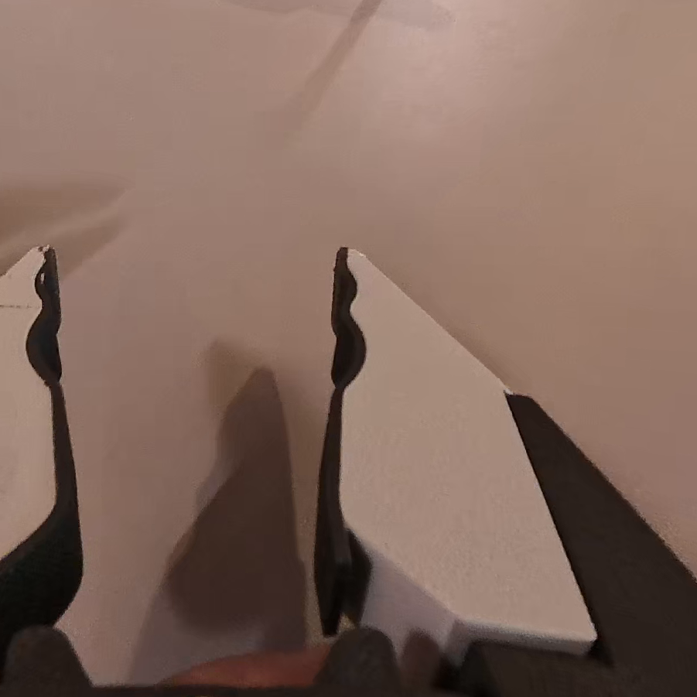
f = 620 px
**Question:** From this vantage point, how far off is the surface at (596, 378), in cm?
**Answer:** 20.7

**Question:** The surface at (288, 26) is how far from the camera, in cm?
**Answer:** 28.0

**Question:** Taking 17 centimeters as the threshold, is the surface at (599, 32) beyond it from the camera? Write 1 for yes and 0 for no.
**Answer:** 1

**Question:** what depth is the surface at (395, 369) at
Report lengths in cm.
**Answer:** 10.1

